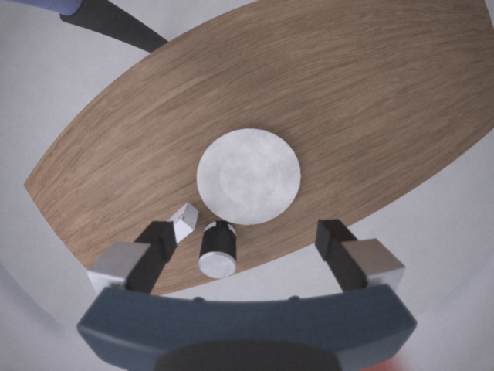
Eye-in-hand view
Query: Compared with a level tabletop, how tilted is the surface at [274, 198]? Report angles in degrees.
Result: 20
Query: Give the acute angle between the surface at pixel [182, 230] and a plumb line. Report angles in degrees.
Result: 90
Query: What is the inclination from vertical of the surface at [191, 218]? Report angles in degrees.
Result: 0
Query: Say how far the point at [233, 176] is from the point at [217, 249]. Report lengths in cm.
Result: 14.3
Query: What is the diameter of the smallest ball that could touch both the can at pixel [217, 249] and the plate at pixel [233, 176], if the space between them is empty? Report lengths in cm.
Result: 1.0
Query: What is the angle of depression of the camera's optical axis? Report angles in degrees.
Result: 65
